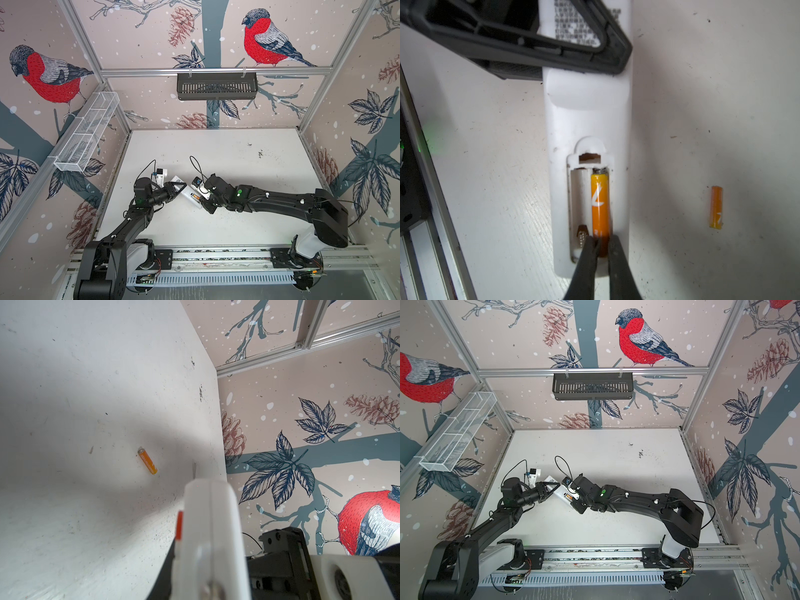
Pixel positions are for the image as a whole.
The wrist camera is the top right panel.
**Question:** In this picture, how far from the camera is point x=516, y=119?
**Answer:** around 9.3 inches

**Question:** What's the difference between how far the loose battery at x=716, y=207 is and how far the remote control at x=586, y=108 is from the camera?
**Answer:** around 3.9 inches

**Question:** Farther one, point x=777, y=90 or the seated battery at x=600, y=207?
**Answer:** point x=777, y=90

